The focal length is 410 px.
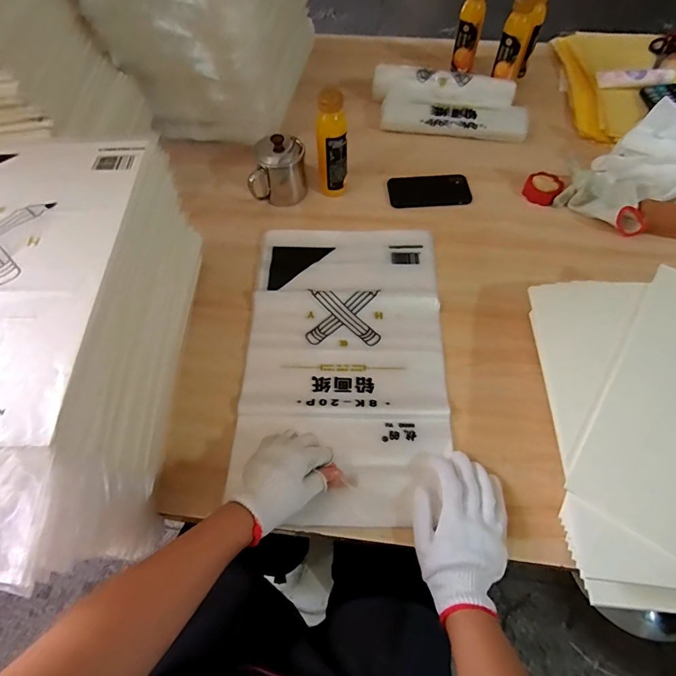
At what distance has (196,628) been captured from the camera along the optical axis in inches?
17.65

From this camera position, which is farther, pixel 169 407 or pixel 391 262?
pixel 391 262

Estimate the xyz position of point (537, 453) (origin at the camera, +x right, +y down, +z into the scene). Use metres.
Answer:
(0.249, 0.144, 0.516)

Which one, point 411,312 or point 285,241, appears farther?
point 285,241

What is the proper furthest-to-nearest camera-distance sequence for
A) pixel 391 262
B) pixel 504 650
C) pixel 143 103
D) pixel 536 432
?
pixel 143 103 → pixel 391 262 → pixel 536 432 → pixel 504 650

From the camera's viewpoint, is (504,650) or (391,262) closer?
(504,650)

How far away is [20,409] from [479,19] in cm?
103.5

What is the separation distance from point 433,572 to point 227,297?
1.523 feet

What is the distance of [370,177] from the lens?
79.1cm

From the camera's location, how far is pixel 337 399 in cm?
55.8

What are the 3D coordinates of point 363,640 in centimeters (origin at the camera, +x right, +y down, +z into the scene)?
(2.9, 33.8, 46.3)

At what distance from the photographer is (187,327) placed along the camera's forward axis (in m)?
0.61

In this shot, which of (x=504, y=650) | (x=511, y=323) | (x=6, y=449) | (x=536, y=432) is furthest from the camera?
(x=511, y=323)

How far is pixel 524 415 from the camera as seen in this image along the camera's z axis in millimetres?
533

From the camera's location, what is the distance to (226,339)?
0.61m

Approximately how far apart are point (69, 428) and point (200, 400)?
0.23 metres

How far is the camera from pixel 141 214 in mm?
465

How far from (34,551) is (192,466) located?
0.757ft

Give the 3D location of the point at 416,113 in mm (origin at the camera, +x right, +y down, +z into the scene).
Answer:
(159, -452, 835)

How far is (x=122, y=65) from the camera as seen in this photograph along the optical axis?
0.72 meters

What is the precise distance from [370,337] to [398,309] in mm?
67

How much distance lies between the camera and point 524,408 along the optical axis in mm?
537

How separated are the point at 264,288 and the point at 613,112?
0.80 meters
